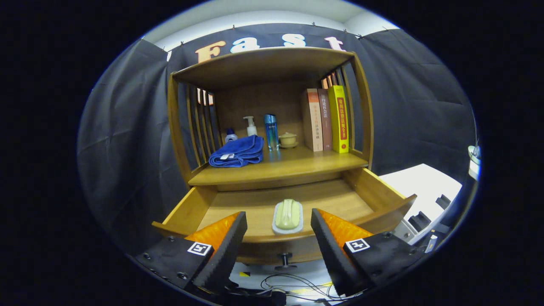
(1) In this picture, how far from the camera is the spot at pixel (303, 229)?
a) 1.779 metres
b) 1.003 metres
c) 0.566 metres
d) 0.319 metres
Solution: d) 0.319 metres
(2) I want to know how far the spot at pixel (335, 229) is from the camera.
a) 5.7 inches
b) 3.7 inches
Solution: b) 3.7 inches
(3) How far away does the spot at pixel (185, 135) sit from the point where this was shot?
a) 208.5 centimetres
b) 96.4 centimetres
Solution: b) 96.4 centimetres
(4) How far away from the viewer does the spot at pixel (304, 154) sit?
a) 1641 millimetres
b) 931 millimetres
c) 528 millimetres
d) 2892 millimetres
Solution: c) 528 millimetres
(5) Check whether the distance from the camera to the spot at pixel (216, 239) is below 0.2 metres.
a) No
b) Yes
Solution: b) Yes
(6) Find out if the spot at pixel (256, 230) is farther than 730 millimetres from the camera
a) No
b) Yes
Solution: a) No
